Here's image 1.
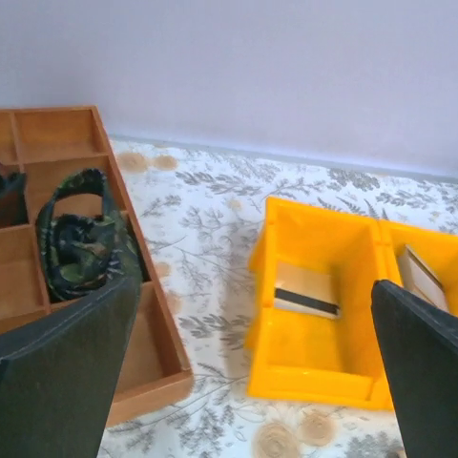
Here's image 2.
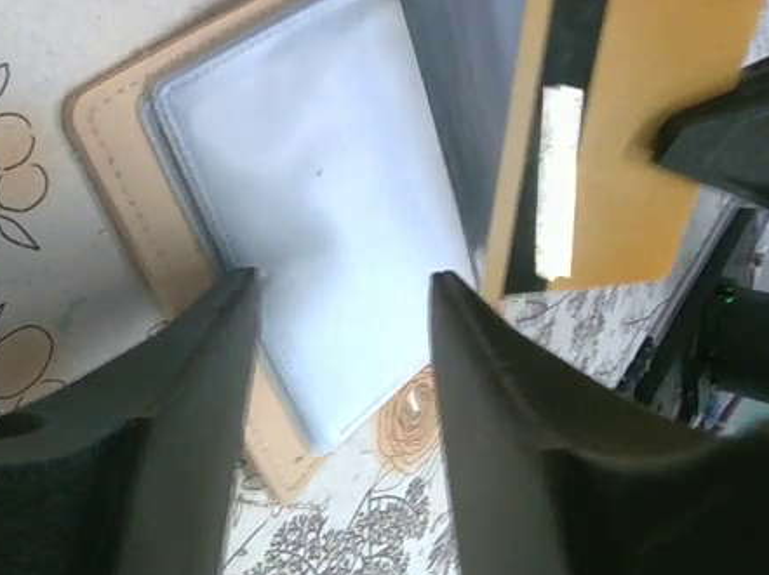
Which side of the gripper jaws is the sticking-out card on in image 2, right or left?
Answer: right
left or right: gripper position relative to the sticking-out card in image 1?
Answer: left
